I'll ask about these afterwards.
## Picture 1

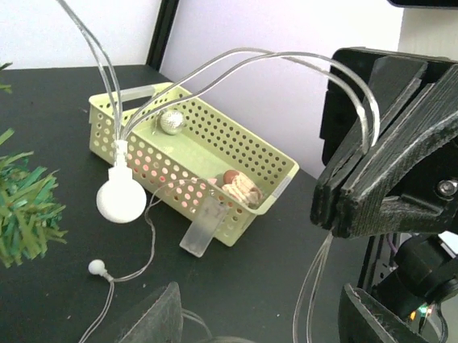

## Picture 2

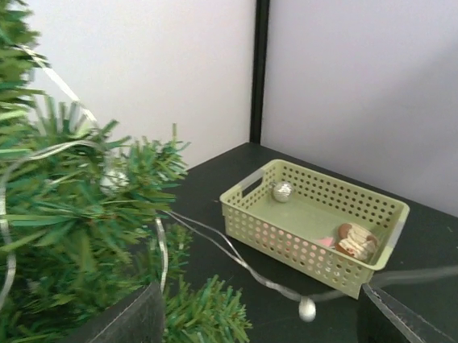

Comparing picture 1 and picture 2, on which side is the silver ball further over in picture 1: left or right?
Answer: left
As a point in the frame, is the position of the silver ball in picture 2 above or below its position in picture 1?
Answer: below
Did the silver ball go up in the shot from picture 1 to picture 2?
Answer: no
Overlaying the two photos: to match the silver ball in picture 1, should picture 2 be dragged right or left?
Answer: left
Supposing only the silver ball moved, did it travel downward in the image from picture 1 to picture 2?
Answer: yes
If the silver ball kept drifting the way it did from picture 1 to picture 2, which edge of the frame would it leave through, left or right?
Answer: right
